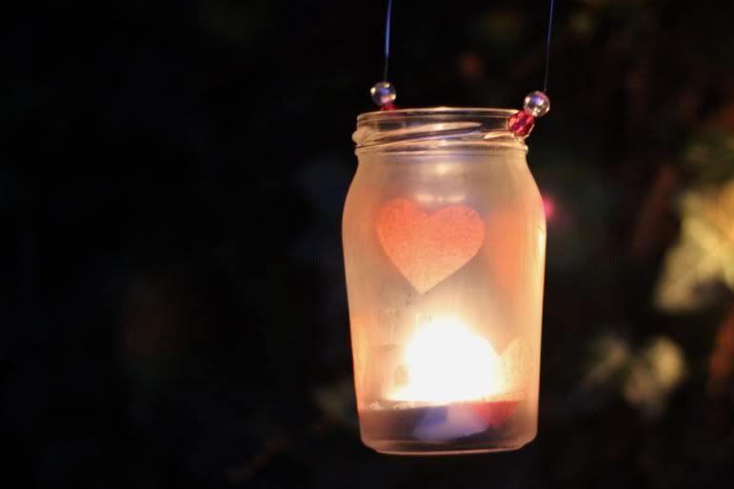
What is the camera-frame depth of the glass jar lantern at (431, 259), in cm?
99.5
